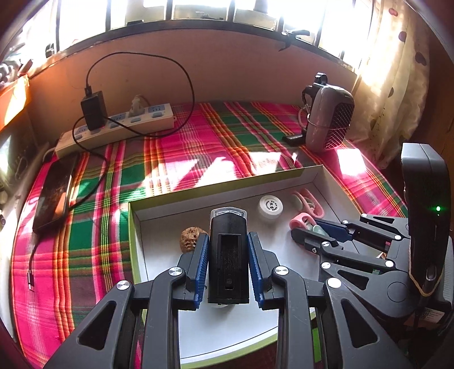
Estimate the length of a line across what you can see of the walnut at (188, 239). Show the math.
True span ≈ 2.5 cm
Opposite edges: (180, 249), (199, 227)
Span in the image = √((199 - 180)² + (249 - 227)²) = 29 px
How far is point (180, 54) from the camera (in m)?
0.287
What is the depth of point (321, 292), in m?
0.063
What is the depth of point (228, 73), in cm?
35.9
